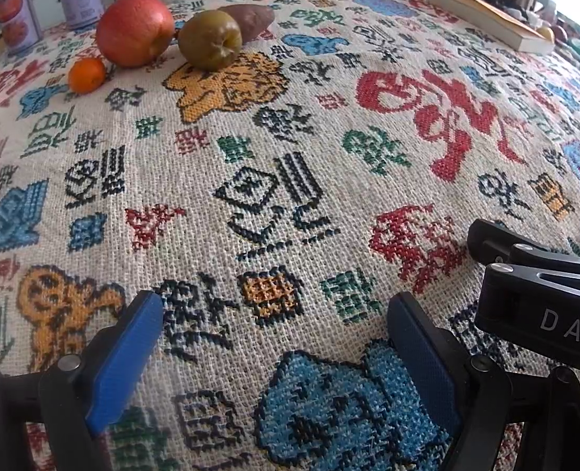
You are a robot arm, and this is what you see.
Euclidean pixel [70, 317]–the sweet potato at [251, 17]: 258 mm
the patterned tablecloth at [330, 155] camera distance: 170 mm
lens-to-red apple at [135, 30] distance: 192 mm
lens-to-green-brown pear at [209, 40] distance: 196 mm
